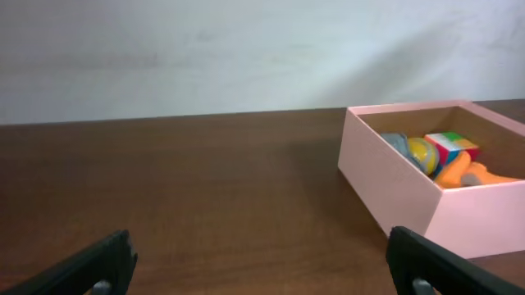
50cm forward along the gripper axis — would that still leave it short of the color cube? Answer yes or no.
=> No.
How far is the yellow ball beyond where the jaws currently end, along the gripper axis? Report lengths in centimetres. Just the number.
=> 25.7
Operator check: the yellow ball left or right of TCP?
=> right
left or right to line up w/ the color cube?
=> right
